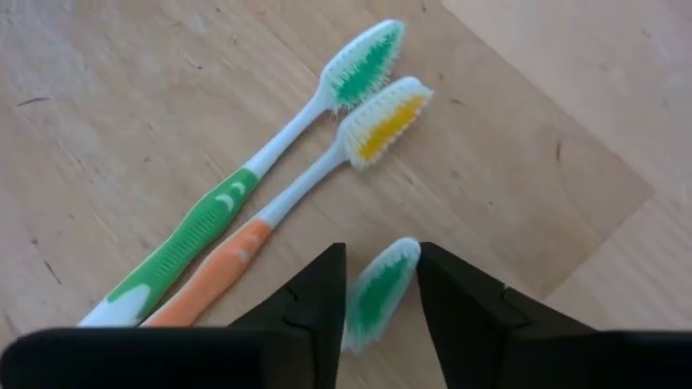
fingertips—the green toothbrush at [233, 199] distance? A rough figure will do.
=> 2 inches
